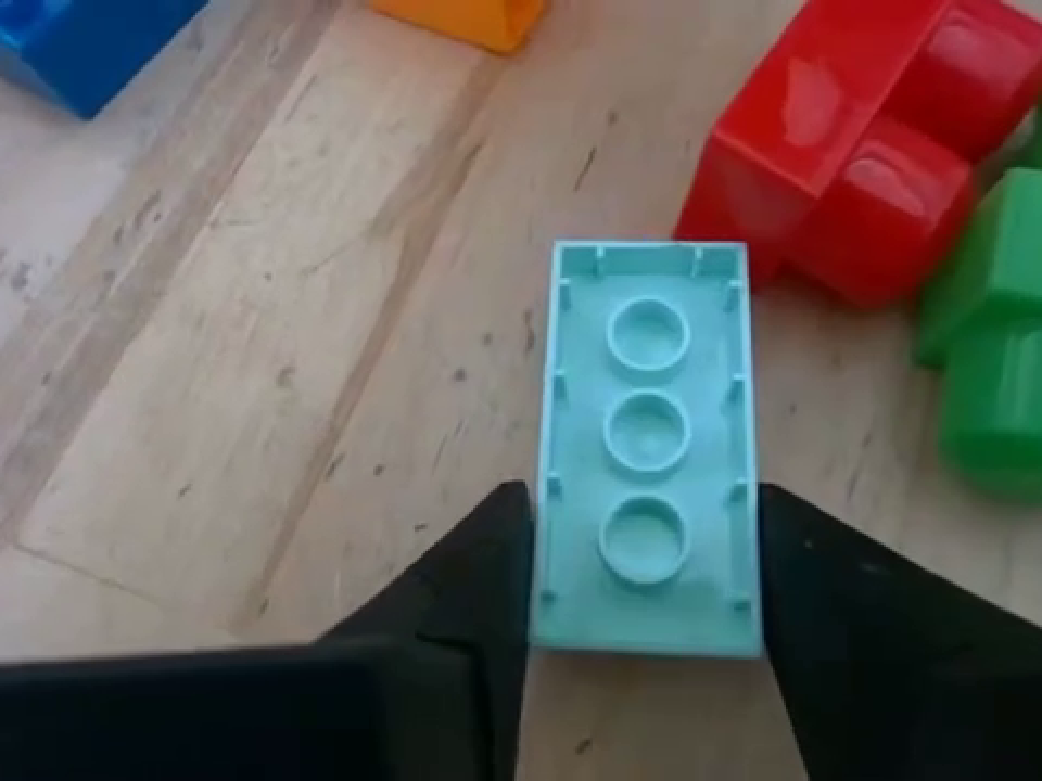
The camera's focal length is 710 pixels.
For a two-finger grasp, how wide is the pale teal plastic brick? 3.1 centimetres
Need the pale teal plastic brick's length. 6.3 centimetres
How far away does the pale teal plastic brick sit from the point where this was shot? 10.1 centimetres
